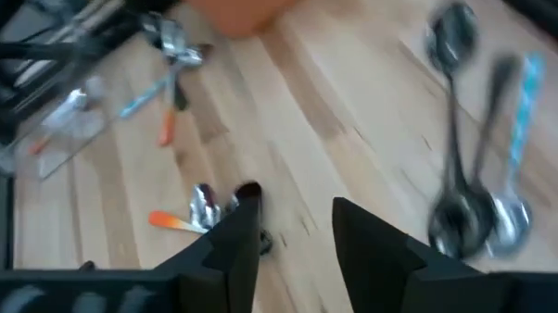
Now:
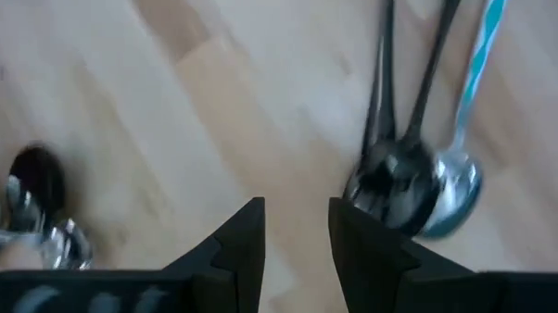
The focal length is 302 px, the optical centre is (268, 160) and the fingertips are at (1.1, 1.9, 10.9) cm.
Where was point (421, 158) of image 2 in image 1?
[481, 197]
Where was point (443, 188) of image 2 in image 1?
[500, 220]
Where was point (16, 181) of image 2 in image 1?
[235, 200]
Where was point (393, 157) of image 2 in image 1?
[463, 197]
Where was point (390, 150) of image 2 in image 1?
[461, 192]
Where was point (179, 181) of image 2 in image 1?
[323, 211]
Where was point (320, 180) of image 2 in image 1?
[415, 215]
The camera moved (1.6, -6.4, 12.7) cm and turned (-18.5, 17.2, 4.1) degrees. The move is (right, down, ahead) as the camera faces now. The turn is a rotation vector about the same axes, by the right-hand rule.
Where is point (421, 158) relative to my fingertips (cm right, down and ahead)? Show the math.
Same point in image 1: (481, 197)
Lens distortion: small
With the camera's turn undone = (481, 197) rotated by (18.5, -17.2, -4.1) degrees = (367, 89)
Disparity in y = 89 - 158 = -69 px
Pixels from centre = 89 - 160 = -71 px
Depth = (focal length * move down - pixels from centre * move ahead) / disparity = (302 * (-6.4) - (-71) * 12.7) / (-69) = (-1932.8 - (-901.7)) / (-69) = -1031.1 / (-69) = 14.9 cm
Right of the camera = (x - centre x) * depth / focal length = (421 - 268) * 14.9 / 302 = 7.5 cm
Down from the camera = (y - centre y) * depth / focal length = (158 - 160) * 14.9 / 302 = -0.1 cm
Offset = (right, down, depth) - fingertips = (7.5, -0.1, 14.9) - (1.1, 1.9, 10.9) = (6.4, -2.0, 4.0) cm
Between the fingers? no
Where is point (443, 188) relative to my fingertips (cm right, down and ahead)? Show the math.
Same point in image 1: (500, 220)
Lens distortion: small
With the camera's turn undone = (500, 220) rotated by (18.5, -17.2, -4.1) degrees = (379, 108)
Disparity in y = 108 - 188 = -80 px
Pixels from centre = 108 - 160 = -52 px
Depth = (focal length * move down - pixels from centre * move ahead) / disparity = (302 * (-6.4) - (-52) * 12.7) / (-80) = (-1932.8 - (-660.4)) / (-80) = -1272.4 / (-80) = 15.9 cm
Right of the camera = (x - centre x) * depth / focal length = (443 - 268) * 15.9 / 302 = 9.2 cm
Down from the camera = (y - centre y) * depth / focal length = (188 - 160) * 15.9 / 302 = 1.5 cm
Offset = (right, down, depth) - fingertips = (9.2, 1.5, 15.9) - (1.1, 1.9, 10.9) = (8.1, -0.4, 5.0) cm
Between the fingers? no
